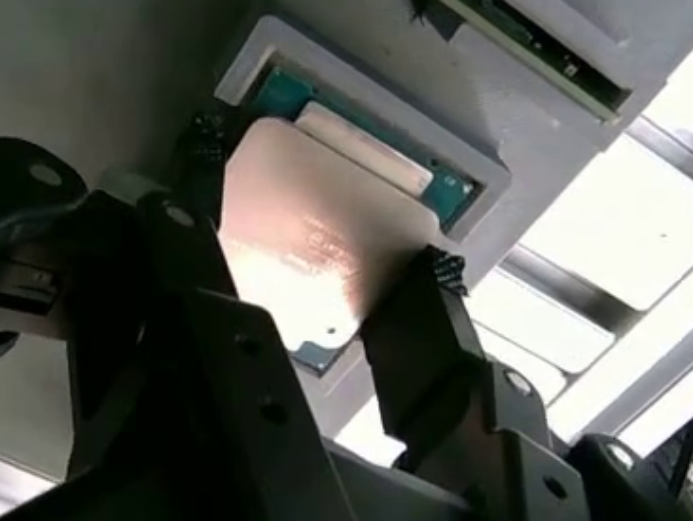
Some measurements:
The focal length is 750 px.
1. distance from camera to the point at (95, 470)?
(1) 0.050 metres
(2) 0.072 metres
2
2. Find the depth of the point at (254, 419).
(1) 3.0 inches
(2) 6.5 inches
1
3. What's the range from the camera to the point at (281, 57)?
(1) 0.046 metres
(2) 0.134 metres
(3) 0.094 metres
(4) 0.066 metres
2
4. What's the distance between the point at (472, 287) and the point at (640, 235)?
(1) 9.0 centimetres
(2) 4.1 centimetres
2
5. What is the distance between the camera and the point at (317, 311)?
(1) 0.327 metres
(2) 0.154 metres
2
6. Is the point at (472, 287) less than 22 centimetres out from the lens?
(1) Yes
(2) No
1
